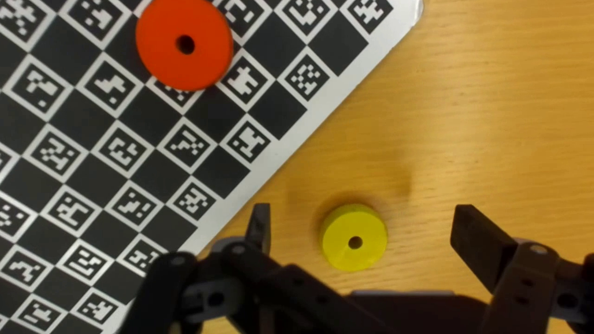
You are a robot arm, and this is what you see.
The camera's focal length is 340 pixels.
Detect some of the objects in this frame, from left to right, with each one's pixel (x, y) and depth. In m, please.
black white checkered board: [107, 169], 0.156 m
red disc: [187, 45], 0.138 m
yellow cylinder: [354, 237], 0.183 m

